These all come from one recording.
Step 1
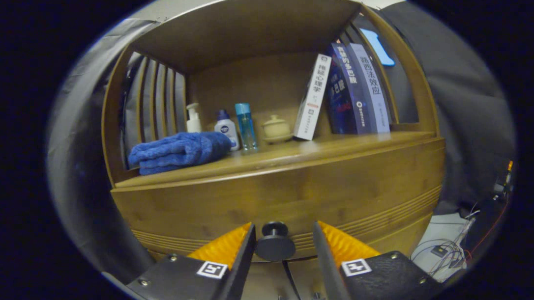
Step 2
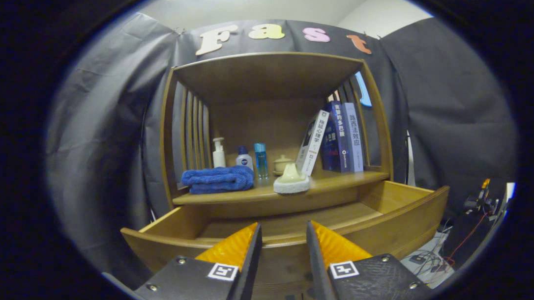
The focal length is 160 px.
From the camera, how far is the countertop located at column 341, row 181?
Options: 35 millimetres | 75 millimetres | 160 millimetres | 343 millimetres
343 millimetres
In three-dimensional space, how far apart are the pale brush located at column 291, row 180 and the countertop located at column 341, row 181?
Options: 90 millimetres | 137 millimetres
137 millimetres
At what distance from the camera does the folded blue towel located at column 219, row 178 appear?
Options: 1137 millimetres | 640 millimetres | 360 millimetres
360 millimetres
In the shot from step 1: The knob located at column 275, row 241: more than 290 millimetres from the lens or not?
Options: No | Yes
No
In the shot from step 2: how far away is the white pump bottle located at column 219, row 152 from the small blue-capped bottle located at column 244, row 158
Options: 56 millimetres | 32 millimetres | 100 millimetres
100 millimetres
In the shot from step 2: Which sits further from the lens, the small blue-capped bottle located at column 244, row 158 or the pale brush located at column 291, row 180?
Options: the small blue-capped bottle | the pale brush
the small blue-capped bottle
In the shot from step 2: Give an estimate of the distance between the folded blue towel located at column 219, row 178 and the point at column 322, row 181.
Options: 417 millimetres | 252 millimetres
252 millimetres
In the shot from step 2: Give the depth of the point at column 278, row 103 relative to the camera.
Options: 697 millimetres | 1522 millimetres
697 millimetres
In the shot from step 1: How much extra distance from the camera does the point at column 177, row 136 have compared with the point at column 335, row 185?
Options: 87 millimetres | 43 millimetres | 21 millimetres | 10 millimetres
87 millimetres
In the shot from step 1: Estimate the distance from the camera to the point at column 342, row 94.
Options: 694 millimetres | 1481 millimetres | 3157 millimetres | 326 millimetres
326 millimetres
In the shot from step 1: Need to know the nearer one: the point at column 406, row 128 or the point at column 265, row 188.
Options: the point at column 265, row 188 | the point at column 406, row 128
the point at column 265, row 188
